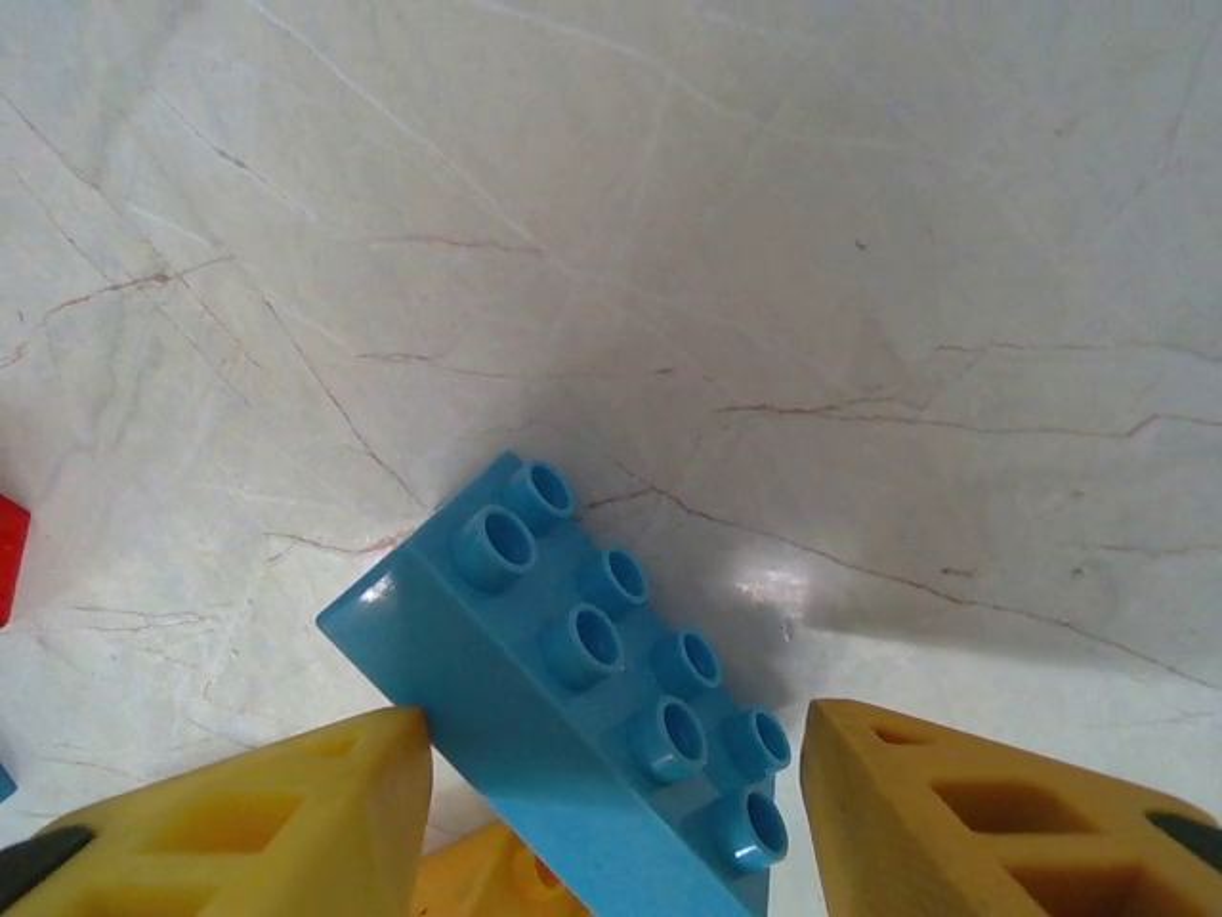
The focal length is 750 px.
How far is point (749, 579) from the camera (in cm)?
10.9
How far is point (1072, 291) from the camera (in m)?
0.086
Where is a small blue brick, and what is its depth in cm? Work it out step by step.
Position in the image: (587, 715)
Endpoints: (495, 805), (691, 631)
Apparent size = √((691 − 495)² + (805 − 631)²) = 262 px
Physical size ≈ 3.4 cm
Depth = focal length × physical size / apparent size = 750 × 3.4 / 262 = 9.7 cm
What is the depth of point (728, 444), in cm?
10.2
